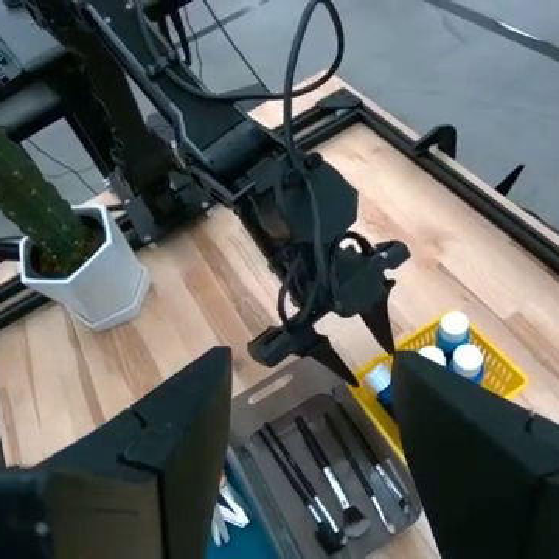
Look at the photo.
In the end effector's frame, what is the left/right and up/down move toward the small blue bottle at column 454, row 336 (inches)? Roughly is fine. 7 inches to the right and 7 inches down
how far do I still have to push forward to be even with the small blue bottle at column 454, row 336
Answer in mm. 358 millimeters
